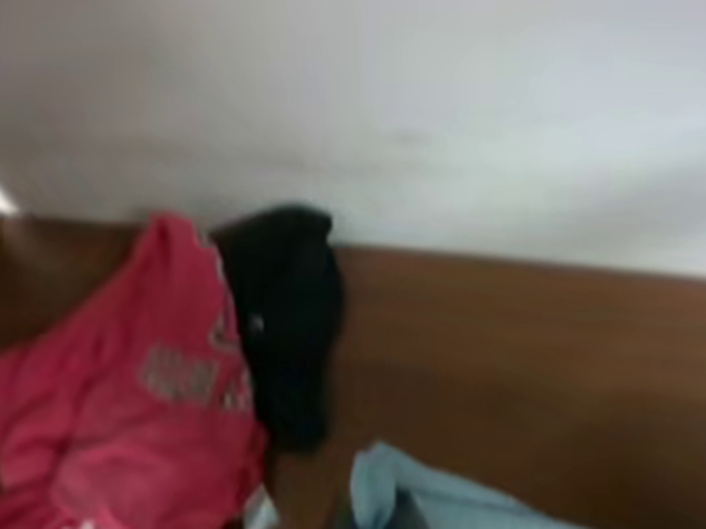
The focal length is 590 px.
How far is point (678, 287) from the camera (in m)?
0.65
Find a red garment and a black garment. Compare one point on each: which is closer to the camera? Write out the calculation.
Red garment: pixel (120, 426), depth ~ 50.4 cm
Black garment: pixel (284, 282), depth ~ 61.2 cm
Compare the depths: 50.4 < 61.2
Closer: red garment
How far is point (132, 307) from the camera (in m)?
0.58
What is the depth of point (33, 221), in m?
0.73
